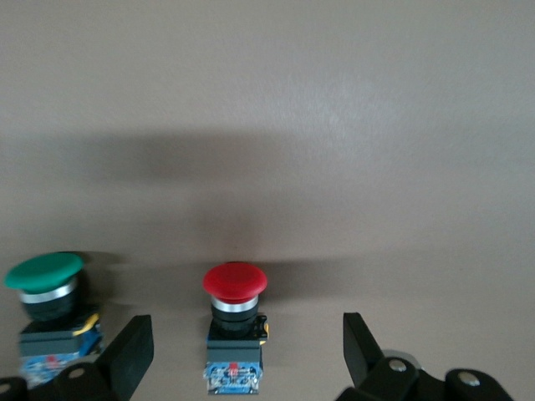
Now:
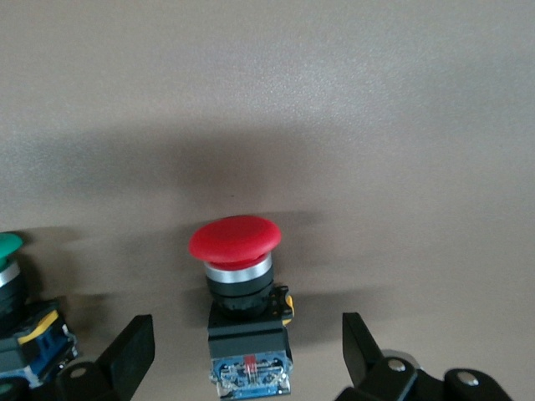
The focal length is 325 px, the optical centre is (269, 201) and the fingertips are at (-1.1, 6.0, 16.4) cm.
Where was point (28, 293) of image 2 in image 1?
[79, 298]
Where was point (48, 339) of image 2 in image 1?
[89, 334]
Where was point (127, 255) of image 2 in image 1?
[154, 279]
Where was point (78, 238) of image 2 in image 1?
[120, 262]
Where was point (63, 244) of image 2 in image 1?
[107, 265]
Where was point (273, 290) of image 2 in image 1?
[256, 318]
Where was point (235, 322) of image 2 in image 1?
[227, 338]
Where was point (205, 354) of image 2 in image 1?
[203, 358]
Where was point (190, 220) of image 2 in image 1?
[203, 260]
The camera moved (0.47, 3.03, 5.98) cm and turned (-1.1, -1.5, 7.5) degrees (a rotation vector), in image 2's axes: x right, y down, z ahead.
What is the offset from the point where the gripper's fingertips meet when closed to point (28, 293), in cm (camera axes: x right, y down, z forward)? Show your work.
In image 1: (79, 298)
Lens distortion: small
Without the rotation = (79, 298) rotated by (1.1, 1.5, -7.5) degrees = (105, 313)
Parallax in x = 105 - 28 = 77 px
Pixels from centre = 105 - 269 = -164 px
Depth = (focal length * move right - pixels from centre * move ahead) / parallax = (325 * 0.47 - (-164) * 5.98) / 77 = (152.75 - (-980.72)) / 77 = 1133.47 / 77 = 14.7 cm
Right of the camera = (x - centre x) * depth / focal length = (28 - 269) * 14.7 / 325 = -10.9 cm
Down from the camera = (y - centre y) * depth / focal length = (293 - 201) * 14.7 / 325 = 4.2 cm
Offset = (right, down, depth) - fingertips = (-10.9, 4.2, 14.7) - (-1.1, 6.0, 16.4) = (-9.8, -1.8, -1.7) cm
Between the fingers? no
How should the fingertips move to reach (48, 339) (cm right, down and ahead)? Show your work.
In image 1: (89, 334)
Lens distortion: small
Without the rotation = (89, 334) rotated by (1.1, 1.5, -7.5) degrees = (119, 346)
Parallax in x = 119 - 48 = 71 px
Pixels from centre = 119 - 269 = -150 px
Depth = (focal length * move right - pixels from centre * move ahead) / parallax = (325 * 0.47 - (-150) * 5.98) / 71 = (152.75 - (-897)) / 71 = 1049.75 / 71 = 14.8 cm
Right of the camera: about -10.2 cm
Down from the camera: about 6.4 cm
Offset = (right, down, depth) - fingertips = (-10.2, 6.4, 14.8) - (-1.1, 6.0, 16.4) = (-9.1, 0.4, -1.6) cm
Between the fingers? no
